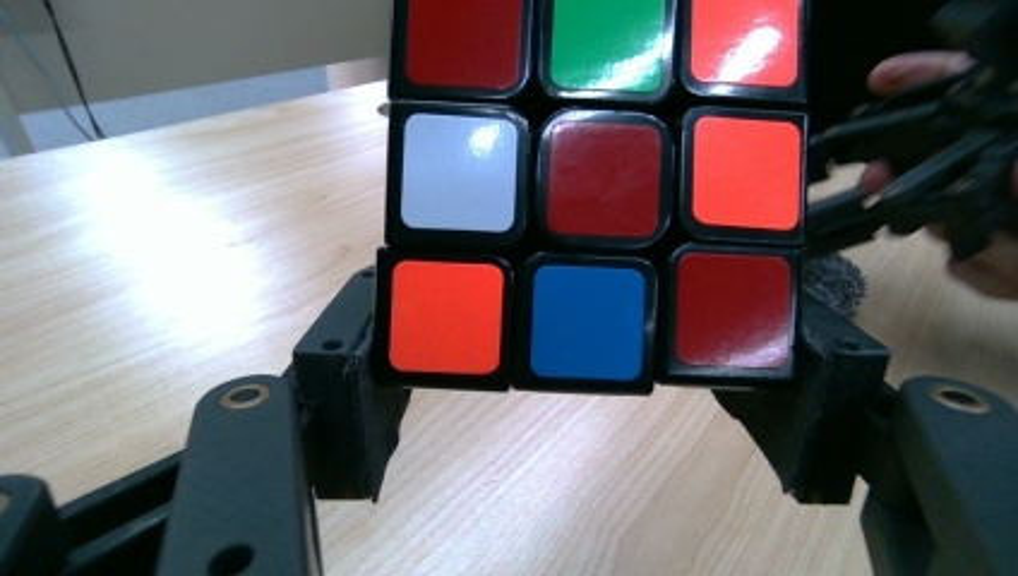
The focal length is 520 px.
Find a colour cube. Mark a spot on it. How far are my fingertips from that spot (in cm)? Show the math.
Where the fingertips would meet: pixel (552, 322), depth ≈ 11.4 cm
Colour cube: pixel (596, 188), depth ≈ 7.4 cm
Ahead = object depth - fingertip depth = 7.4 - 11.4 = -4.0 cm
Right of the fingertips ≈ 0.3 cm
Down from the fingertips ≈ -2.2 cm
Total distance = √(ahead² + right² + down²) = √((-4.0)² + 0.3² + (-2.2)²) = 4.6 cm
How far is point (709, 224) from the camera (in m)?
0.074
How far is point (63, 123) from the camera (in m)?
1.270
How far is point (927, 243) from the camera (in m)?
0.364
